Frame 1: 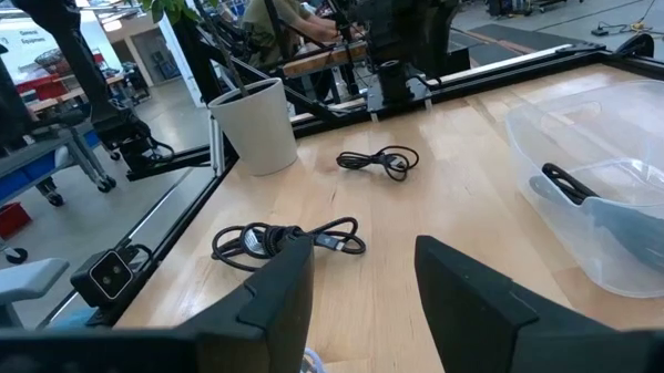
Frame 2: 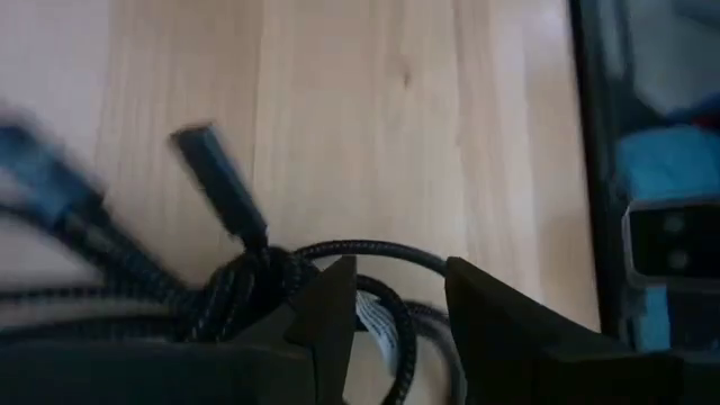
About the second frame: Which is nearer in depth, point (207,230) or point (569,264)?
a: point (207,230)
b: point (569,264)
a: point (207,230)
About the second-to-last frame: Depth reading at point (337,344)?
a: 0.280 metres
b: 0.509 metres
a: 0.280 metres
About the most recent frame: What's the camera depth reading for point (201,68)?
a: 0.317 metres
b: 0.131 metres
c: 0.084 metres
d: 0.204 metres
b: 0.131 metres
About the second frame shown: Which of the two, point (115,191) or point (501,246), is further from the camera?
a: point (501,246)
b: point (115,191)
a: point (501,246)
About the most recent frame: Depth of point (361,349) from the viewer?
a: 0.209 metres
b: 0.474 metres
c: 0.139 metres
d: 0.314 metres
c: 0.139 metres
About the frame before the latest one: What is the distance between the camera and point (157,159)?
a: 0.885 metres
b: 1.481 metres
a: 0.885 metres
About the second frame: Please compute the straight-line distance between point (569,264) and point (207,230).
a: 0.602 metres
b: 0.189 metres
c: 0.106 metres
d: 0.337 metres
b: 0.189 metres
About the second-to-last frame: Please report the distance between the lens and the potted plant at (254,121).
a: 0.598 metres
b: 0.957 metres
a: 0.598 metres
